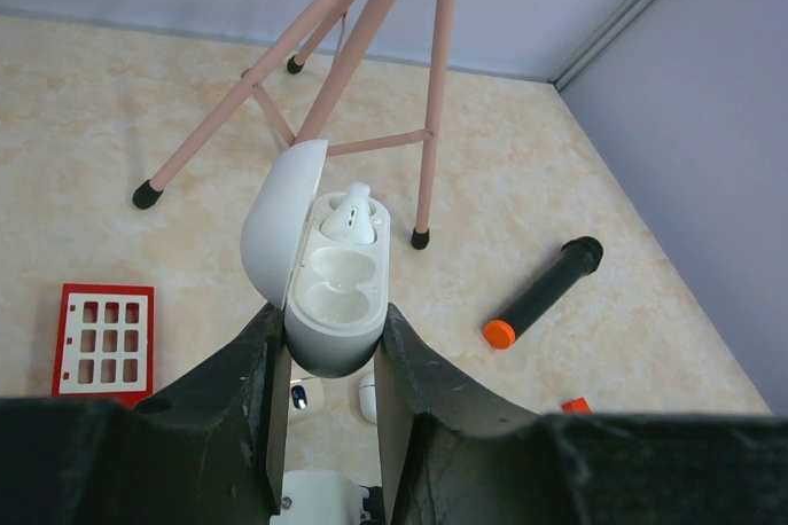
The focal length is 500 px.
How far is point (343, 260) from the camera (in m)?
0.129
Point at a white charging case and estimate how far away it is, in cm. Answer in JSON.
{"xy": [320, 277], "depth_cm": 12.1}
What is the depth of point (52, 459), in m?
0.032
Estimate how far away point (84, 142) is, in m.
0.464
